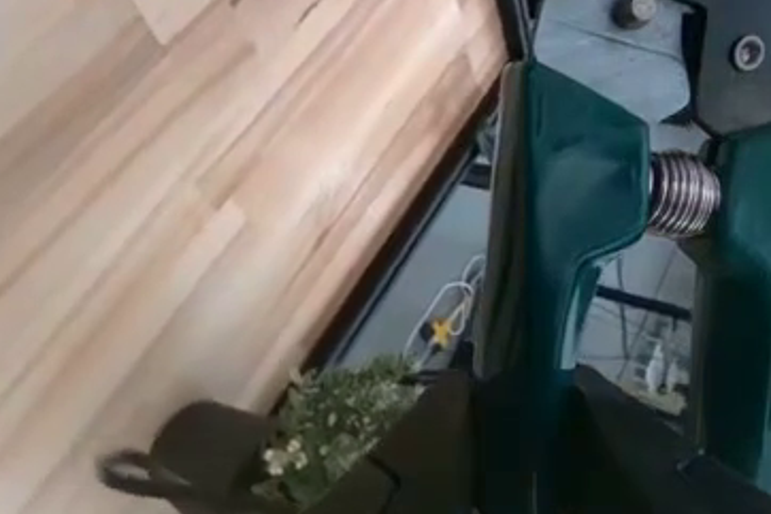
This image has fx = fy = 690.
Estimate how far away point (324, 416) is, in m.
0.366
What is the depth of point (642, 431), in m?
0.081
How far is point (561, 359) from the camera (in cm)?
9.0
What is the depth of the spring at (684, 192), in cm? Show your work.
Real size: about 1.1 cm
Edges: (683, 238), (686, 155)
Size in the image = sqrt((686 - 683)^2 + (238 - 155)^2) = 83 px
Distance from the camera = focal length * real size / size in the image = 690 * 1.1 / 83 = 9.1 cm
